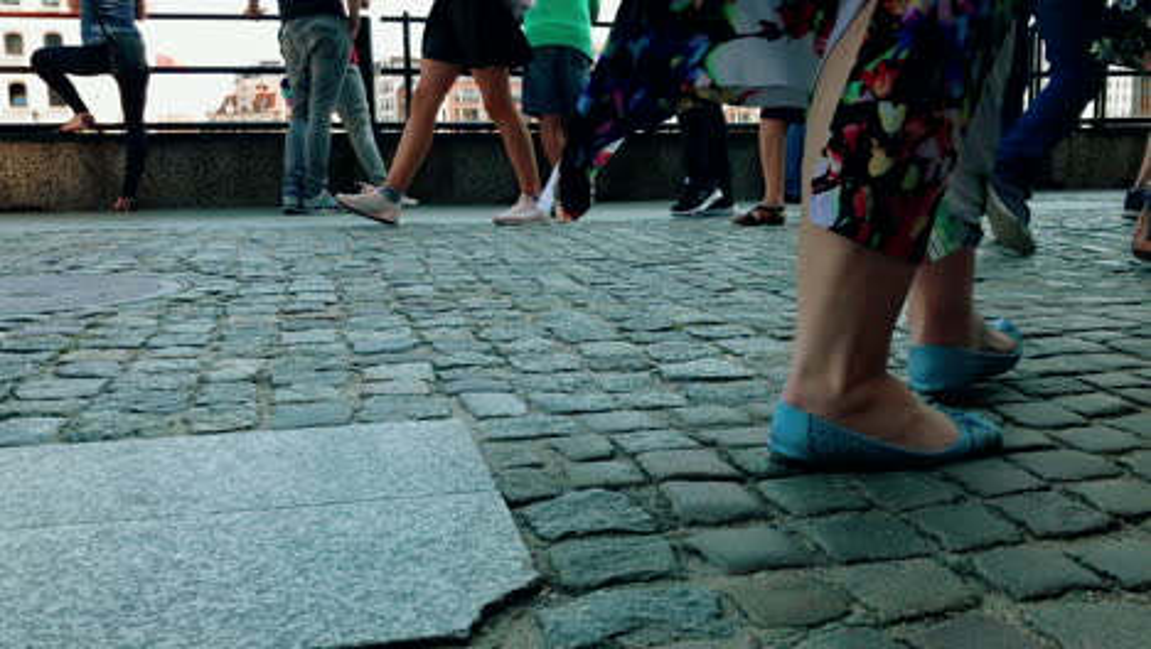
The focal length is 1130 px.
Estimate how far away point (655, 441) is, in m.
2.270
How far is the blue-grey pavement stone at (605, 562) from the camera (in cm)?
164.8
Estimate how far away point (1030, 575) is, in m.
1.598
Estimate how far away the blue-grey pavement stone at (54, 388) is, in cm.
277.3
